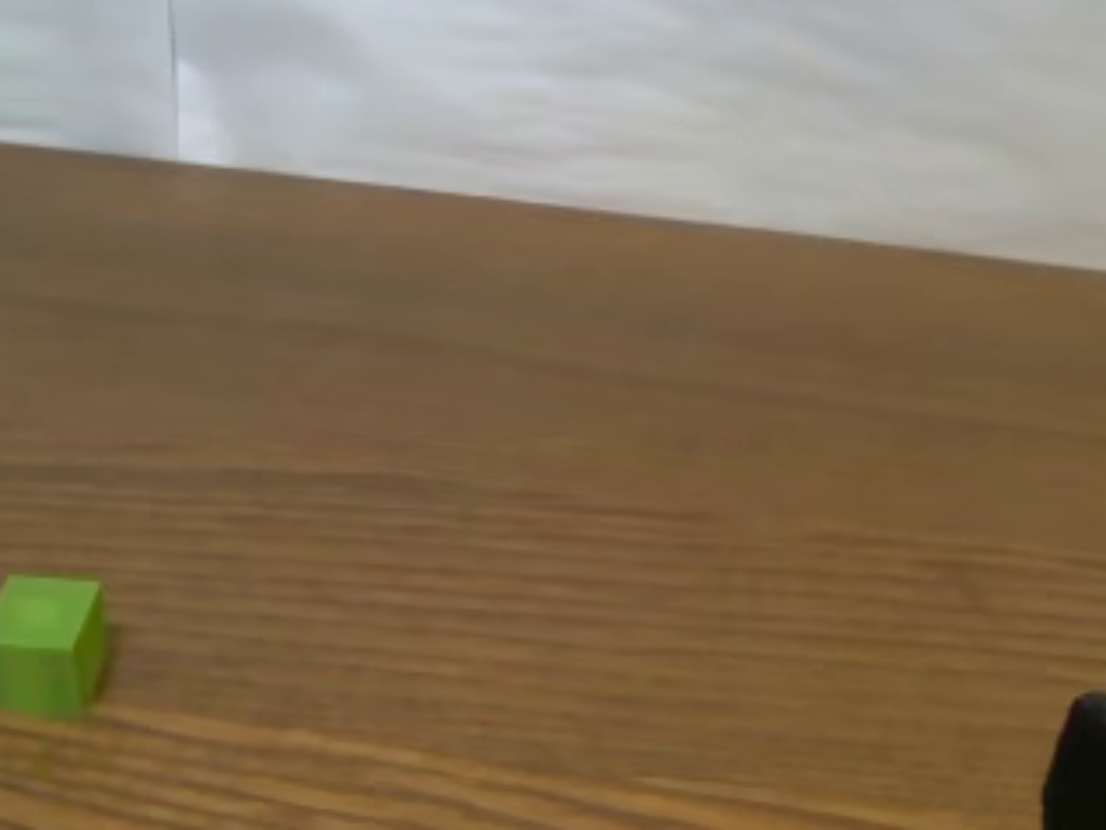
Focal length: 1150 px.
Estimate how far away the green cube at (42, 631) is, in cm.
31.4
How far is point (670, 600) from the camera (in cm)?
37.4
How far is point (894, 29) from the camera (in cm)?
56.3
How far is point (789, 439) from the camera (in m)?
0.459
